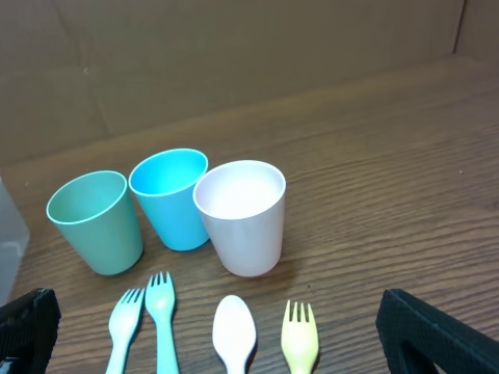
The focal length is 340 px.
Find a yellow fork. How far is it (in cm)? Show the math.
Pixel: (300, 346)
Edges: (282, 337), (317, 337)
Size in the image = 317 - 282 = 35 px
Actual size ≈ 2.5 cm
Depth = focal length · actual size / size in the image = 340 · 2.5 / 35 = 24.3 cm
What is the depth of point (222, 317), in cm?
26.4
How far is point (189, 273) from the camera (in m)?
0.32
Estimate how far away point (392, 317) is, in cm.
8.8
